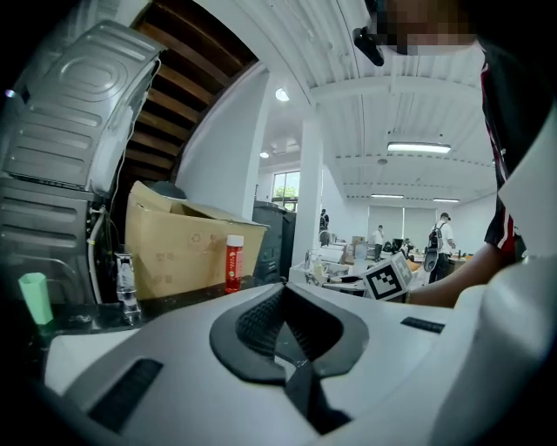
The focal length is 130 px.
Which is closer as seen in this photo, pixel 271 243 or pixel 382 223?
pixel 271 243

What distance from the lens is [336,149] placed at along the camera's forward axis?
2625mm

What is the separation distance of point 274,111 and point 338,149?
1.882m

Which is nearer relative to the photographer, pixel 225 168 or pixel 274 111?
pixel 225 168

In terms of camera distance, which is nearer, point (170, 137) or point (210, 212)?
point (210, 212)

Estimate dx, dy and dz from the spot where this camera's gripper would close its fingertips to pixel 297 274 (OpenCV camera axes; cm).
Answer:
(12.2, 35.4, 83.3)

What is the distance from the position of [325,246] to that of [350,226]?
374.0cm

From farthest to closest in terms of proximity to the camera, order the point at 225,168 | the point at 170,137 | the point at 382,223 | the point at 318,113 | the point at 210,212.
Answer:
the point at 382,223
the point at 318,113
the point at 170,137
the point at 225,168
the point at 210,212

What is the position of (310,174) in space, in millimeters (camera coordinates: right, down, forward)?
(372, -567, 1539)

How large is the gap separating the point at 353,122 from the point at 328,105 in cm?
55.1

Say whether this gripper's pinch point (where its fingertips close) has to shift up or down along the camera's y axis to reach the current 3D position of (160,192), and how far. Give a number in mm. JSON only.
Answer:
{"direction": "up", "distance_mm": 299}

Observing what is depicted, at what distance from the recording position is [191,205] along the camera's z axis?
71.5 centimetres

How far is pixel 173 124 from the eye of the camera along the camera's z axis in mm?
1116

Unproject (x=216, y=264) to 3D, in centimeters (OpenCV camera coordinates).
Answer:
(-24.3, 16.6, 45.9)

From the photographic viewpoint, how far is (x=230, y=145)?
1.015m

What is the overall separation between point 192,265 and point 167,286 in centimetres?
11.0

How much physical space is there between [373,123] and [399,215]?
4.996 m

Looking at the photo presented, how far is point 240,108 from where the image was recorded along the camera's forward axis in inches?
40.73

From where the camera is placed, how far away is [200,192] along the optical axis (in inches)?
47.10

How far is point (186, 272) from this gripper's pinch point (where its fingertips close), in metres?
0.429

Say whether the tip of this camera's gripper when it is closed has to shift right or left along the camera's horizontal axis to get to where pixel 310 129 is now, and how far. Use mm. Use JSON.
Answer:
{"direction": "right", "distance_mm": 411}

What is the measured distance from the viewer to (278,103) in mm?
2468

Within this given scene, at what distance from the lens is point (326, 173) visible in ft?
19.799

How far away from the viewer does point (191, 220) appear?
1.194 ft

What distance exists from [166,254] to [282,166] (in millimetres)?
6062

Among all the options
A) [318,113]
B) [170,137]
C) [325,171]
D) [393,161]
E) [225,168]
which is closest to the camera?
[225,168]

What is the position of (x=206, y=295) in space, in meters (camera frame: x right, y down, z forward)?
(-0.249, 0.255, 0.377)
